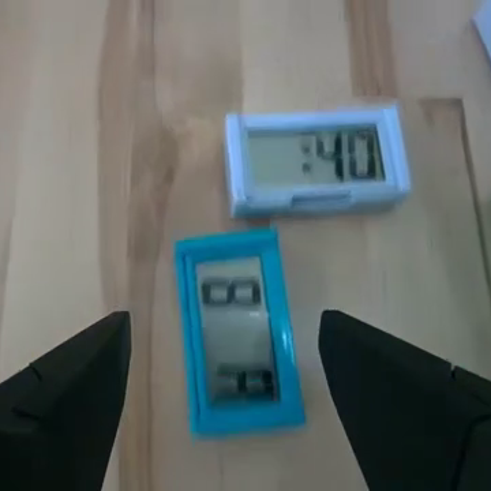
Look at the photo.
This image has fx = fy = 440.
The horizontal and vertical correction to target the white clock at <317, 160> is 3 centimetres right and 3 centimetres up.
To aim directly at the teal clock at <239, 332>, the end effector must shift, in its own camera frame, down.
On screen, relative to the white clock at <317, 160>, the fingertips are lower.
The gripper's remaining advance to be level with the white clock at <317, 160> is 6 centimetres.
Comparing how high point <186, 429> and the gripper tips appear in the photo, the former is lower.
